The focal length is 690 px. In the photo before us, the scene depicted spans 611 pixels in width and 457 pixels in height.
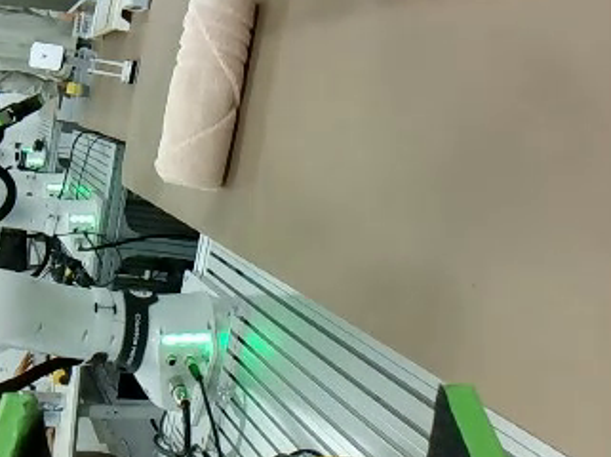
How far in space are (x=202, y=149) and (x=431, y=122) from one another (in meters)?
0.32

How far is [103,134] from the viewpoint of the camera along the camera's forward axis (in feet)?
7.20

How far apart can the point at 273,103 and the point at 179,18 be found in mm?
387

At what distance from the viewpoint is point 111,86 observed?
2.21 metres

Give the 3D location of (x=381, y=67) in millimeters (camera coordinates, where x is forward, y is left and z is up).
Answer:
(493, -56, 116)

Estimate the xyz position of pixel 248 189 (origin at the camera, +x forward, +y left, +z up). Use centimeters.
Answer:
(67.1, 5.5, 3.8)

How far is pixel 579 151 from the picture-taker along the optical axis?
0.33m

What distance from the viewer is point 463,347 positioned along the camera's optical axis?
383mm

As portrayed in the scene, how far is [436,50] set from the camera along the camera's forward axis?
1.430 feet

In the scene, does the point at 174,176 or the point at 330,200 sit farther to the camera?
the point at 174,176

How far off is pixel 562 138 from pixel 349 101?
0.712 feet

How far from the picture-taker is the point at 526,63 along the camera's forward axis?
1.192 feet

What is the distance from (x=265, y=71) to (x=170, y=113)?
0.11 metres

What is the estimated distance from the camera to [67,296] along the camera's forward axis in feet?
3.13

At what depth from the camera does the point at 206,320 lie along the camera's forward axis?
3.392 ft

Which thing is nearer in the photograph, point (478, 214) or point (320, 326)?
point (478, 214)

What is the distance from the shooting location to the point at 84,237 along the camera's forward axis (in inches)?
79.64

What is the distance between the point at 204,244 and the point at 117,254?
0.96 m

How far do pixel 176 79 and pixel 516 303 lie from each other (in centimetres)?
46.8

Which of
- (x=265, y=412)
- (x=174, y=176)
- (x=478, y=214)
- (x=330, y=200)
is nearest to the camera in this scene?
(x=478, y=214)

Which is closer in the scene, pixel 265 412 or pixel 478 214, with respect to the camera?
pixel 478 214

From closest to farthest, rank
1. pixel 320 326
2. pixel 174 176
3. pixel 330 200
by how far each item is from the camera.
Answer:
1. pixel 330 200
2. pixel 174 176
3. pixel 320 326

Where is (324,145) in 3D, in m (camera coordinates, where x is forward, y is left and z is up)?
(0.551, -0.016, 0.066)
